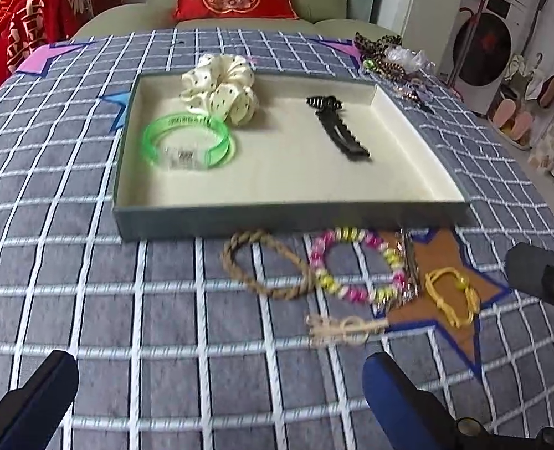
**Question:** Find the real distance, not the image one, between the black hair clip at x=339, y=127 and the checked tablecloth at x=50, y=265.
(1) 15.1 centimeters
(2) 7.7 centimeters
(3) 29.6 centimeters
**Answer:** 3

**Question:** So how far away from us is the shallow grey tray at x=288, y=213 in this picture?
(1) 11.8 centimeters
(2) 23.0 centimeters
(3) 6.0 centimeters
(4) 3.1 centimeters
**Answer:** 2

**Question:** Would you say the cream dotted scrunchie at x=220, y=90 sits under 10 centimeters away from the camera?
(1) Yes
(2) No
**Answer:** 2

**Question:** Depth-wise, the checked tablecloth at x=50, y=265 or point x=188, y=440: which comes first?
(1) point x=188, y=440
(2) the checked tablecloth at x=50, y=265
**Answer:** 1

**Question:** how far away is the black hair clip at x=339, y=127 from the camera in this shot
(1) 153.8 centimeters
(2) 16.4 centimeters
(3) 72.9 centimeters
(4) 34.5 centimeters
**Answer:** 4

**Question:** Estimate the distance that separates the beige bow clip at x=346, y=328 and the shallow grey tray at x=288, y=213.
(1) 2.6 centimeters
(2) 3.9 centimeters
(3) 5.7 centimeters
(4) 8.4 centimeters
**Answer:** 4

